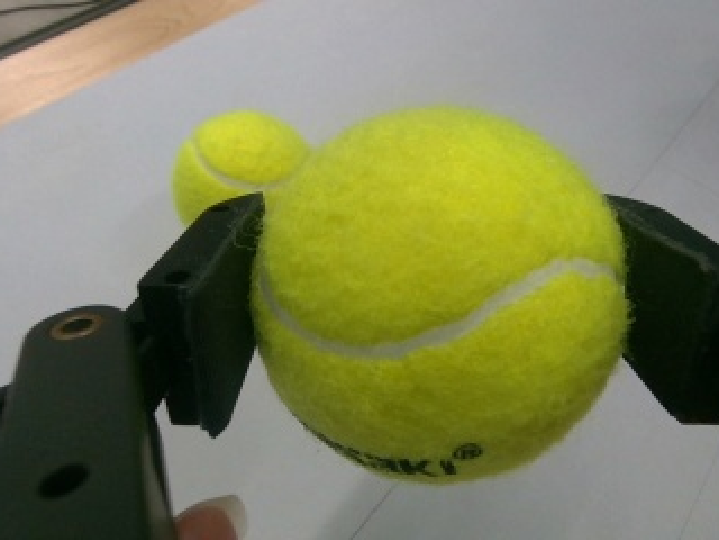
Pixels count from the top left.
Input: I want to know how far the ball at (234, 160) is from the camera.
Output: about 7.7 in
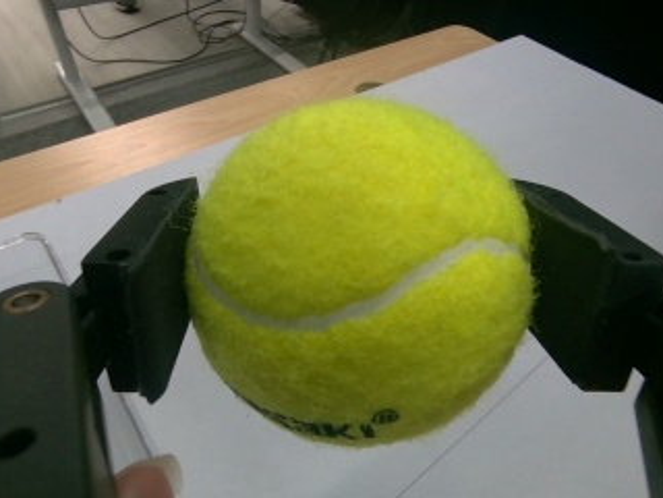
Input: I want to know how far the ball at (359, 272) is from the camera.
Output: about 2.2 in
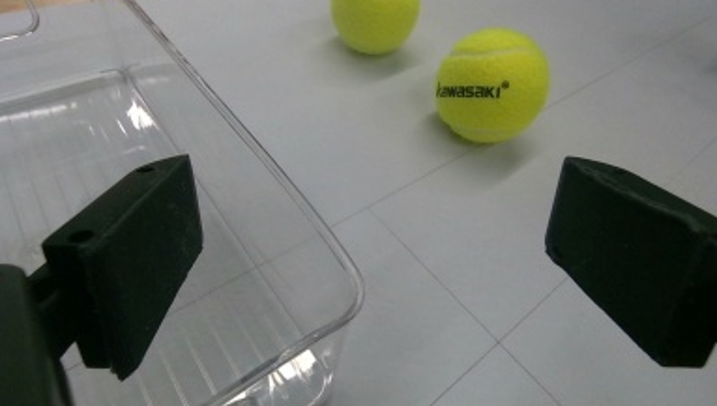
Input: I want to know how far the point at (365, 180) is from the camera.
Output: about 9.1 in
